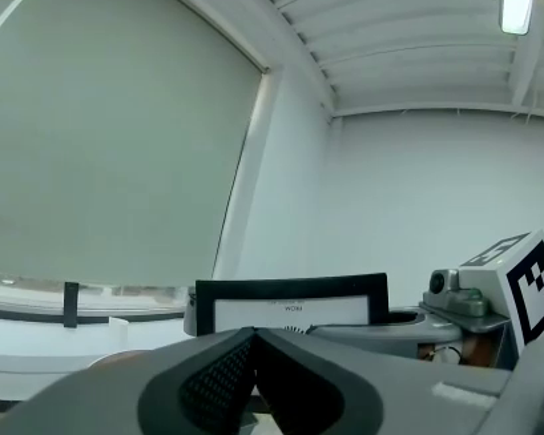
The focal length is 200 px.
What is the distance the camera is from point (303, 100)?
6.194ft

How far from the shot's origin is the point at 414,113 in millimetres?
1880

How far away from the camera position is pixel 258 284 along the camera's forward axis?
0.154m

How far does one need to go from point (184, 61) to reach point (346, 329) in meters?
1.646

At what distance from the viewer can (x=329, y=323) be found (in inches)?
5.45

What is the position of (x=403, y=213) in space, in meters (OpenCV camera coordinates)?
(1.274, -0.052, 1.784)

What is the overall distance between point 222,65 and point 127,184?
1.174 metres

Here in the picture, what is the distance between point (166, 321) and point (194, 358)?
154.2cm

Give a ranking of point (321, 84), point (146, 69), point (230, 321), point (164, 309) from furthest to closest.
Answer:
point (321, 84)
point (164, 309)
point (146, 69)
point (230, 321)

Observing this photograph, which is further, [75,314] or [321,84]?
[321,84]

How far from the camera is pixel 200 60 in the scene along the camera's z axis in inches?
47.55

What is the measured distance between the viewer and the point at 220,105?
139.2 cm

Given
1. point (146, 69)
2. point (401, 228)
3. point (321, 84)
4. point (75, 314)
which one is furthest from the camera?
point (321, 84)

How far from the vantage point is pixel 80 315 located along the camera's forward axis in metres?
0.800

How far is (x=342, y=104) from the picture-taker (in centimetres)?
220.8

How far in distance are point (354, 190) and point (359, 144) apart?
1.848 feet

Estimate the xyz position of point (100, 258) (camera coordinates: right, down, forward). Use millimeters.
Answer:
(-921, 212, 851)

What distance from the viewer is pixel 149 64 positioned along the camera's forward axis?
0.945m

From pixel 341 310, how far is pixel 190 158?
4.410 ft

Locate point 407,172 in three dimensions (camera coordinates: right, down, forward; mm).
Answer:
(1371, -468, 1837)

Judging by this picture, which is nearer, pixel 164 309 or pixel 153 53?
pixel 153 53

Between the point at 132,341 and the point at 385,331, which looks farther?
the point at 132,341

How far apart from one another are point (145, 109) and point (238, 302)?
4.268 ft
